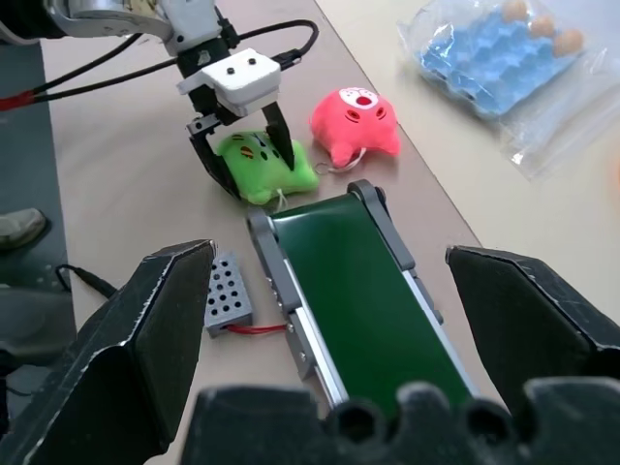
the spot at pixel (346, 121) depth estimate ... 40 centimetres
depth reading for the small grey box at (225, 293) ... 31 centimetres
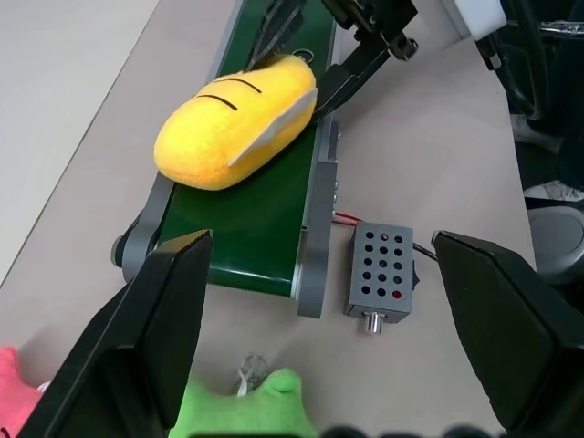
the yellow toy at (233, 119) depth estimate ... 19 centimetres
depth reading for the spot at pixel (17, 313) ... 25 centimetres
